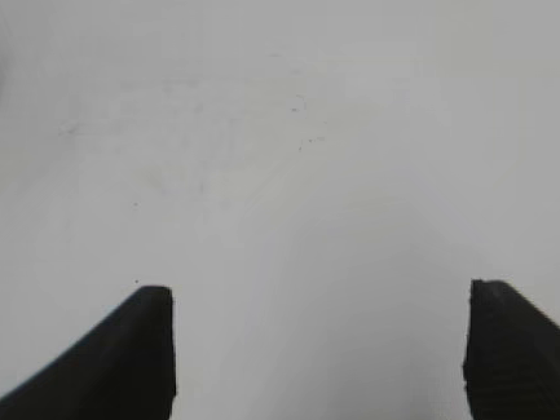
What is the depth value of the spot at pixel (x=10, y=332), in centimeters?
39 centimeters

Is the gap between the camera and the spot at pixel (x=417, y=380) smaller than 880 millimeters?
yes

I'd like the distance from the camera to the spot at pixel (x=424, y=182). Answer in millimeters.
438 millimeters

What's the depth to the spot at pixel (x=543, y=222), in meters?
0.41 meters

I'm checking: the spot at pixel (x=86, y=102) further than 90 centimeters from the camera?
no

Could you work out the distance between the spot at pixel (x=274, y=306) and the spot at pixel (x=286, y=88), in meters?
0.19 meters

